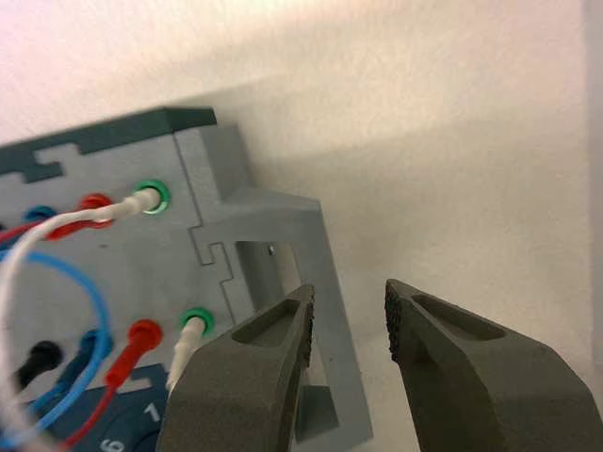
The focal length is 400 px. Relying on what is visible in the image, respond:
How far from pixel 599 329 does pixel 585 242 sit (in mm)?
62

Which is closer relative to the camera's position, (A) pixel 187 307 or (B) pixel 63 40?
(A) pixel 187 307

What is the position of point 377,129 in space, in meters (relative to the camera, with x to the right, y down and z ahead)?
(0.046, -0.058, 0.239)

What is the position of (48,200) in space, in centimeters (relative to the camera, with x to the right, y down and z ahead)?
(-10.2, -1.1, 16.8)

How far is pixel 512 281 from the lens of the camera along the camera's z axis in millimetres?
260

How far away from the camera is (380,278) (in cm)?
26.3

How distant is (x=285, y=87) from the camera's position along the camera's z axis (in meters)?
0.23

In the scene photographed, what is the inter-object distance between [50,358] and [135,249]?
6.2cm

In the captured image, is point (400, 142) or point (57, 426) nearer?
point (57, 426)

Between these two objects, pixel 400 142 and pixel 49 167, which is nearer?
pixel 49 167

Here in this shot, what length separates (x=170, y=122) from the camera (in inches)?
6.32

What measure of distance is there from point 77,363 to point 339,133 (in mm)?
177

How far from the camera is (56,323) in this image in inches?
7.18

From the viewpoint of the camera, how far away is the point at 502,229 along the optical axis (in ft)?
0.82

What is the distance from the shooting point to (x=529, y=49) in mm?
224

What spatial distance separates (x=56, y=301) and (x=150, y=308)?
4.1 centimetres

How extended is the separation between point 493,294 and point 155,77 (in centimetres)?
25.3

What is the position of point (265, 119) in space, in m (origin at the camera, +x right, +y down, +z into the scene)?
(-0.021, -0.064, 0.240)

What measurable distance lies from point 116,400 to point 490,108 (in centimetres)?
25.5

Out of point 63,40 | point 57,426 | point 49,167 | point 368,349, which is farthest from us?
point 368,349

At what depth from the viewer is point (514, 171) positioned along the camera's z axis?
0.24 meters

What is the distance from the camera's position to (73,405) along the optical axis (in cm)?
19.2

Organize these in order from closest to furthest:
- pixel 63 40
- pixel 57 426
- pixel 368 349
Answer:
pixel 57 426, pixel 63 40, pixel 368 349
